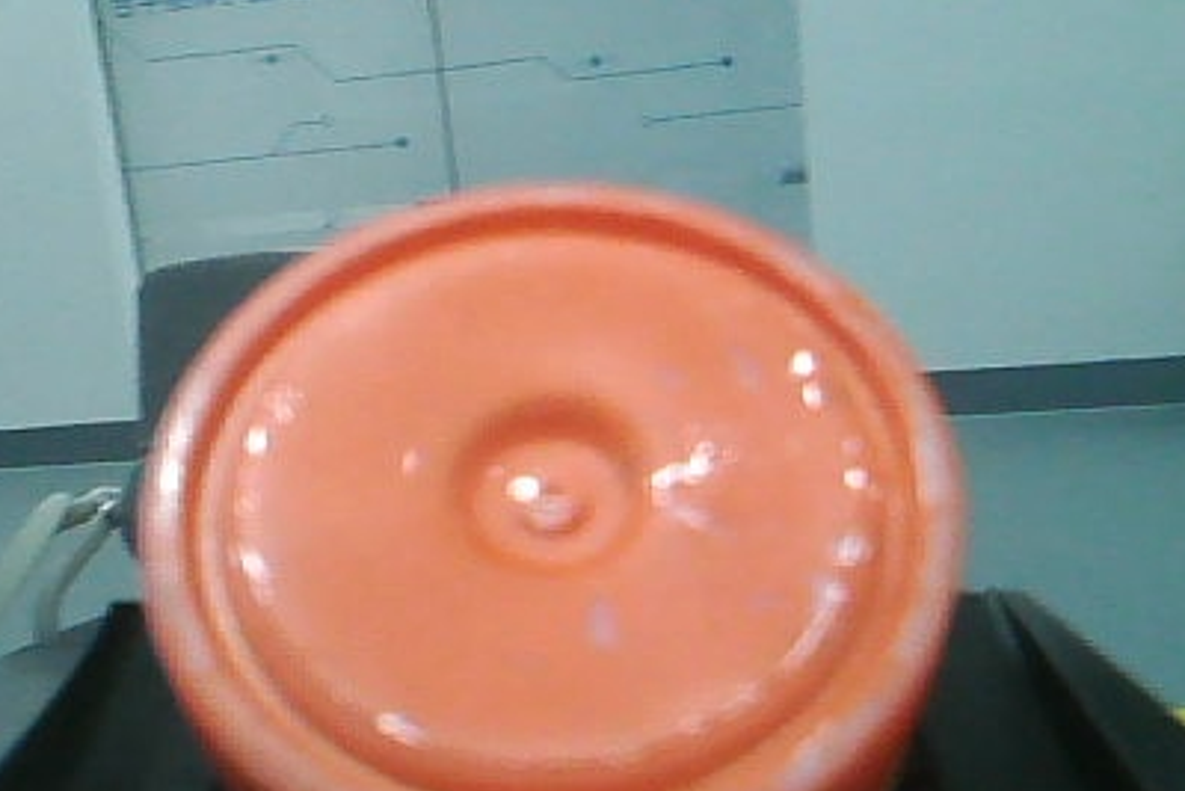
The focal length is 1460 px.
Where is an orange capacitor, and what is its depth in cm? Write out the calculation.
Location: (552, 511)
Edges: (149, 620), (946, 620)
Apparent size = 946 - 149 = 797 px
Actual size: about 4.6 cm
Distance = focal length * actual size / apparent size = 1460 * 4.6 / 797 = 8.4 cm
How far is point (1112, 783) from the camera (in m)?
0.085
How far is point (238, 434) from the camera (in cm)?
9.4
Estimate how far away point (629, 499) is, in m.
0.090
